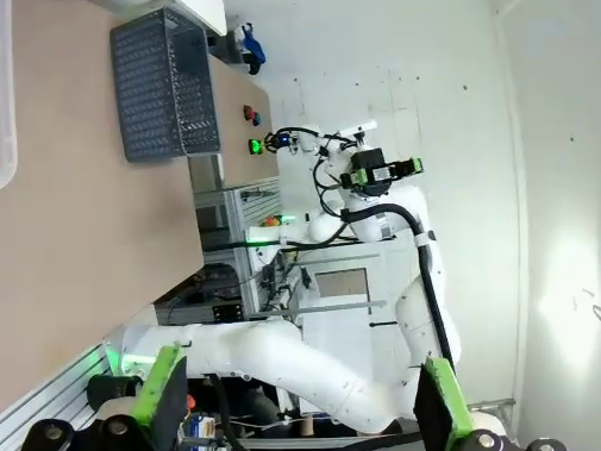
Pixel column 340, row 23 is less than 6 ft from camera, true?
[1] Yes [2] No
=> 2
Where along the depth axis is pixel column 474, row 56, counting from the camera?
[1] 9 ft [2] 77 ft [3] 37 ft [4] 18 ft
=> 1
Compute the depth of pixel column 287, row 190 in camera coordinates.
[1] 9 ft [2] 14 ft
=> 1
Find the depth of pixel column 552, row 373.
[1] 3 ft [2] 8 ft [3] 14 ft [4] 5 ft
=> 2
Depth to pixel column 216, row 237, please.
[1] 15 ft [2] 7 ft [3] 10 ft
=> 2
please estimate depth for pixel column 237, row 344
Report lengths in feet. No need to be exact.
=> 3 ft
